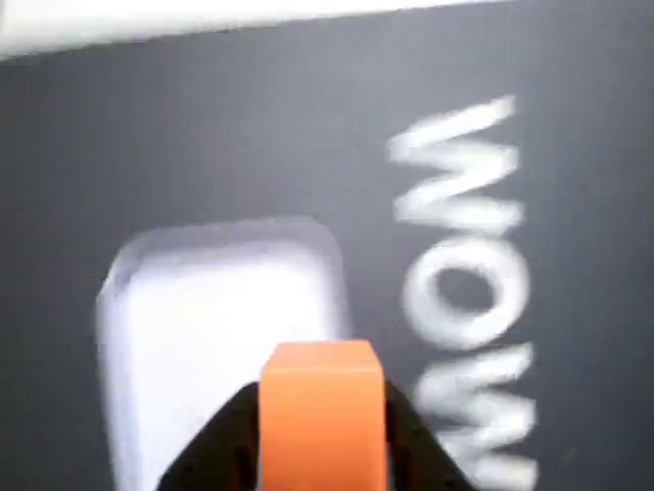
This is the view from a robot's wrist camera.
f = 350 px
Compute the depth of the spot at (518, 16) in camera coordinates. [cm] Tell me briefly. Looking through the camera, the spot at (518, 16) is about 16.8 cm away.
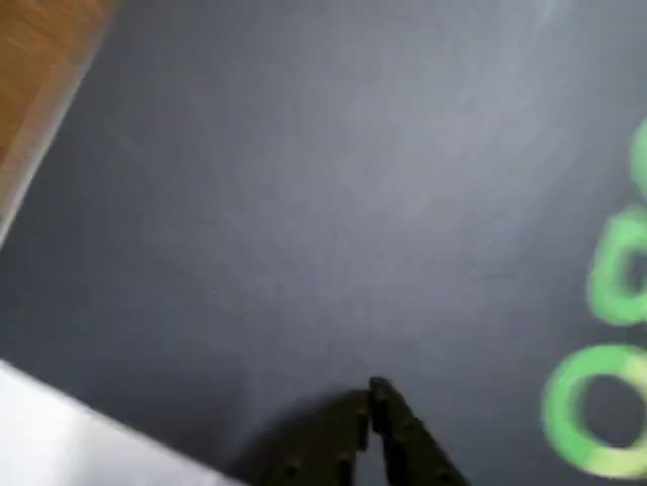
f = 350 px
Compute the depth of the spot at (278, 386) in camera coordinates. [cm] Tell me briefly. Looking through the camera, the spot at (278, 386) is about 10.9 cm away.
